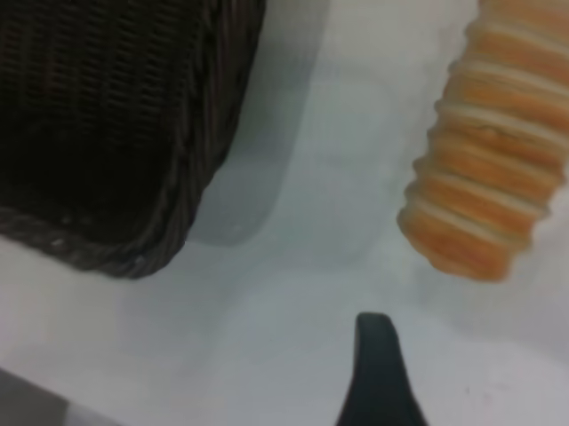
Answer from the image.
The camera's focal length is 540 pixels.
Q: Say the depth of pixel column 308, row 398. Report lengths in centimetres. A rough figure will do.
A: About 32 centimetres.
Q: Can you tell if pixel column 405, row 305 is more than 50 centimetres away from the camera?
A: no
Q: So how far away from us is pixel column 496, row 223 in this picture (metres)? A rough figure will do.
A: Estimated at 0.24 metres.
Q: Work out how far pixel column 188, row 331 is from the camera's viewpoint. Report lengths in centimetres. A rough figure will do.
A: Roughly 34 centimetres.
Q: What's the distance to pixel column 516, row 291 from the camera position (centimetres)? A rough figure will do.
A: Pixel column 516, row 291 sits about 28 centimetres away.
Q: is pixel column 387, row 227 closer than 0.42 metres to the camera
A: yes
